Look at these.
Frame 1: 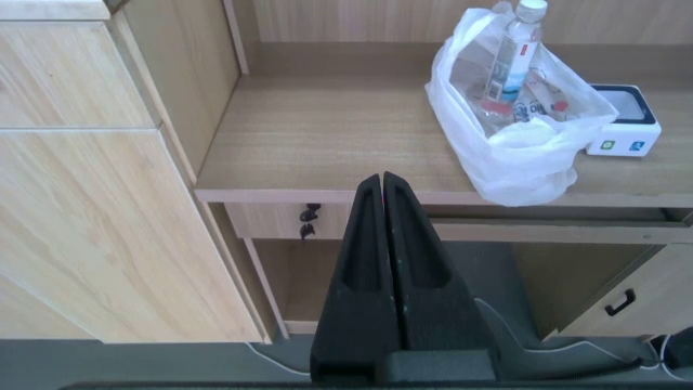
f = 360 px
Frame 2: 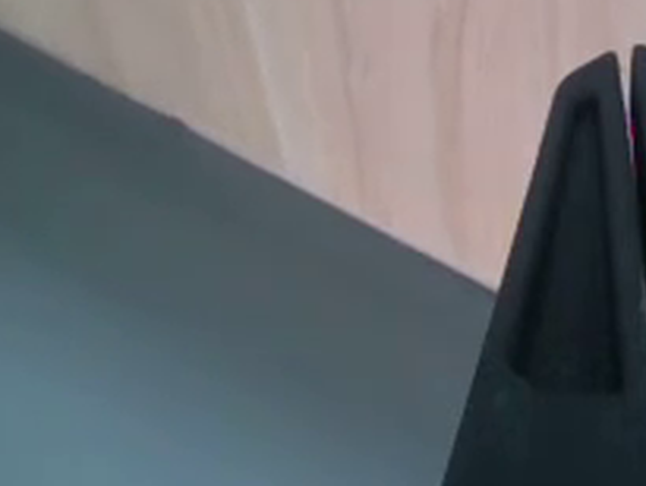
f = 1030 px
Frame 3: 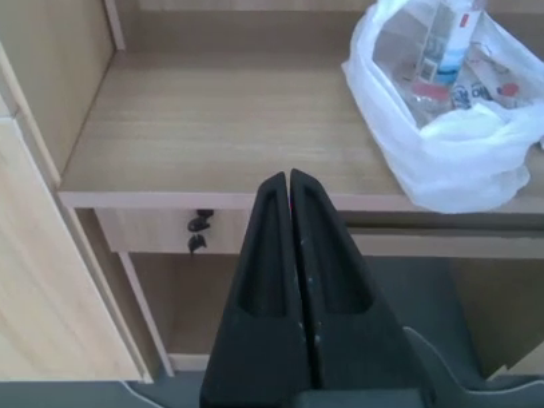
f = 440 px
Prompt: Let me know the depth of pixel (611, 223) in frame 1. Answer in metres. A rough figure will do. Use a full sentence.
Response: The range from the camera to pixel (611, 223) in frame 1 is 0.57 m.

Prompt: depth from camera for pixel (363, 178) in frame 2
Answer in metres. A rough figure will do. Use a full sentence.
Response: The estimated depth of pixel (363, 178) in frame 2 from the camera is 1.02 m.

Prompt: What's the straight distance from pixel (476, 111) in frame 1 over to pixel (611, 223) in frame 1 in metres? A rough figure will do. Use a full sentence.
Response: Between pixel (476, 111) in frame 1 and pixel (611, 223) in frame 1, the distance is 0.29 m.

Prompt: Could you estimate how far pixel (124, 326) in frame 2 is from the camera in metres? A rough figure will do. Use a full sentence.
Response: The camera sees pixel (124, 326) in frame 2 at a depth of 1.12 m.

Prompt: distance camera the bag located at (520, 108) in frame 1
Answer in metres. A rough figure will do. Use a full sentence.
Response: The depth of the bag located at (520, 108) in frame 1 is 0.54 m.

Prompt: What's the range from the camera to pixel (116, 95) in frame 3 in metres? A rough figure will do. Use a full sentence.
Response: The estimated depth of pixel (116, 95) in frame 3 from the camera is 0.58 m.

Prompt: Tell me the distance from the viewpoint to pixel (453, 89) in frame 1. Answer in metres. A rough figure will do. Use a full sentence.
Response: Along the camera's viewing axis, pixel (453, 89) in frame 1 is 0.47 m out.

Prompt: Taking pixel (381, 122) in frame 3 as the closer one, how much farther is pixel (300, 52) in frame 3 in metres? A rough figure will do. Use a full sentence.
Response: Relative to pixel (381, 122) in frame 3, pixel (300, 52) in frame 3 is further back by 0.19 m.

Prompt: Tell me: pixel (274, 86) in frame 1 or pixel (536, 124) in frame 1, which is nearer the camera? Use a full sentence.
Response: Of pixel (274, 86) in frame 1 and pixel (536, 124) in frame 1, the camera is closer to pixel (536, 124) in frame 1.

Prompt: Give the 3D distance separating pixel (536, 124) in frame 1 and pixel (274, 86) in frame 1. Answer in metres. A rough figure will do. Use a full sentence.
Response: In the real scene, pixel (536, 124) in frame 1 and pixel (274, 86) in frame 1 are separated by 0.42 m, point to point.

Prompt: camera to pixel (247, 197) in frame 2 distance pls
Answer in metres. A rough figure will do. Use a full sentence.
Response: From the lens, pixel (247, 197) in frame 2 is about 1.17 m away.

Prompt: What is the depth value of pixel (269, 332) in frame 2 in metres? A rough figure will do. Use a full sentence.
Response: Seen from the camera, pixel (269, 332) in frame 2 lies at a depth of 1.08 m.

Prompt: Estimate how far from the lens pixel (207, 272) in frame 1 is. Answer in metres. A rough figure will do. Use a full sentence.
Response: The distance between the camera and pixel (207, 272) in frame 1 comes out to 0.63 m.

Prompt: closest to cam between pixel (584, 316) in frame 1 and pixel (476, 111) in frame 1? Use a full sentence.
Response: Looking at pixel (584, 316) in frame 1 and pixel (476, 111) in frame 1, the camera sits closer to pixel (476, 111) in frame 1.

